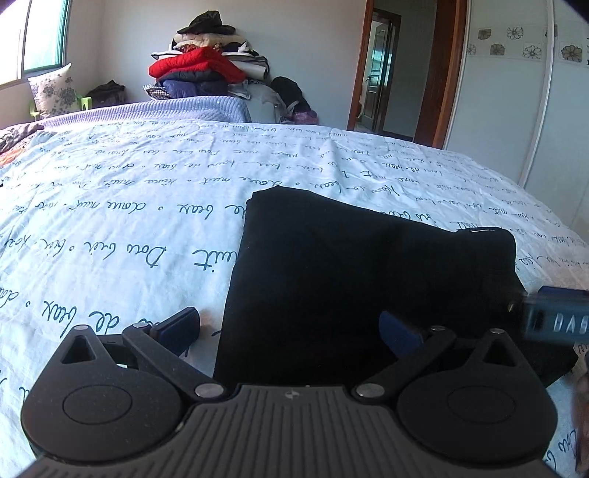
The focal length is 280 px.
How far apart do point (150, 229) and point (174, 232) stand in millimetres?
23

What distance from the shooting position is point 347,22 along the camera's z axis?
182.5 cm

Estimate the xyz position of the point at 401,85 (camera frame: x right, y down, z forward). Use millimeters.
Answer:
(1622, -2367, 3274)

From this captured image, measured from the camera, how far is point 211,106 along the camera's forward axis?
3.212 feet

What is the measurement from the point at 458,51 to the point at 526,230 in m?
1.48

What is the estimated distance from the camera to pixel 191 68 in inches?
58.78

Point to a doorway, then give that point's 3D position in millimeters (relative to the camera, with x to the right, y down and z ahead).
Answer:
(383, 70), at (1422, -2706, 3402)

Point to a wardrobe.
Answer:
(515, 92)

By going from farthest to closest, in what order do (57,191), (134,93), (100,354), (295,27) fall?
(134,93), (295,27), (57,191), (100,354)

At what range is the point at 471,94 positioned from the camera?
3.545 feet

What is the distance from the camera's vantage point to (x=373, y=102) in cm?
374.5

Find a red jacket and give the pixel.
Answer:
[195, 59]

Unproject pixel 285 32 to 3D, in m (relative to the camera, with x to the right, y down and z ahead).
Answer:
(-0.050, -1.901, 1.888)

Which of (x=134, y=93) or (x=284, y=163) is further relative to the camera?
(x=134, y=93)

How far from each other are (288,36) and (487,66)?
1729 mm

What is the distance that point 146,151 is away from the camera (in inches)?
15.56

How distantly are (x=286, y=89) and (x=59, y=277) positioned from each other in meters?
2.40

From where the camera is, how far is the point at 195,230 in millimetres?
215

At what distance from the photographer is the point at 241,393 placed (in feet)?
0.19
